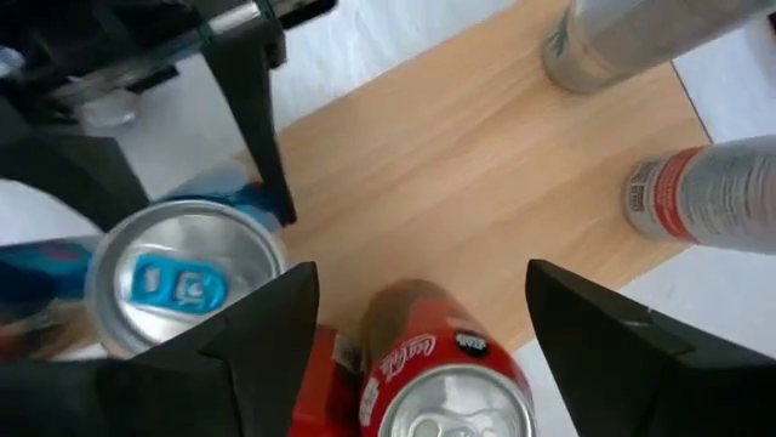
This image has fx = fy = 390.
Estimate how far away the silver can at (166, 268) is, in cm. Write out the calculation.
Real size ≈ 5.2 cm
Edges: (89, 307), (258, 223)
Size in pixels = √((258 - 89)² + (307 - 223)²) = 189 px
Distance from the camera = focal length × real size / size in pixels = 390 × 5.2 / 189 = 10.7 cm
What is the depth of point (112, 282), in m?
0.108
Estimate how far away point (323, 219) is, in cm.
24.5
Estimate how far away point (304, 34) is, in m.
0.285
